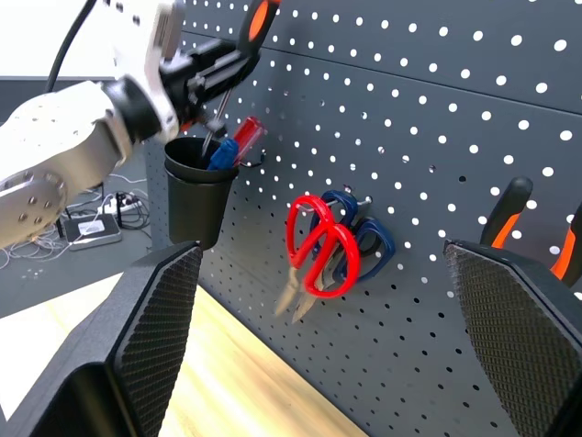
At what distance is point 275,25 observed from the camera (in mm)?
336

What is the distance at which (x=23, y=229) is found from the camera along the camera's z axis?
220 millimetres

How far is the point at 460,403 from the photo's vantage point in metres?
0.319

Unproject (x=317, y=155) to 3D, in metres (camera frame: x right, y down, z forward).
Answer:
(0.025, -0.060, 0.344)

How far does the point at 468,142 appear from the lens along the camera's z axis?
247 mm

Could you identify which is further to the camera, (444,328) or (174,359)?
(444,328)

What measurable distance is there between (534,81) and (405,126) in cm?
8.5

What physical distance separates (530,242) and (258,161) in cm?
26.8

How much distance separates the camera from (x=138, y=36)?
0.227 m

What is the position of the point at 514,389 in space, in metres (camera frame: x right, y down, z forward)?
(0.047, 0.036, 0.075)

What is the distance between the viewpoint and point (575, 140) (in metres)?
0.208

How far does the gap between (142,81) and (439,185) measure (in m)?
0.224

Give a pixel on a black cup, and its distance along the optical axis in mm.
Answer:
(196, 196), 369 mm

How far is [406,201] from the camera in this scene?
292 millimetres

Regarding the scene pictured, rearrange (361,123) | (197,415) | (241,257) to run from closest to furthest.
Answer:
(361,123)
(197,415)
(241,257)

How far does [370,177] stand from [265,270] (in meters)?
0.213

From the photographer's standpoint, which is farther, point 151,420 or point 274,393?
point 274,393

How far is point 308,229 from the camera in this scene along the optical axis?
38.2 centimetres

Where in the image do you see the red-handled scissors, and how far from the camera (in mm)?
(327, 247), 305 mm
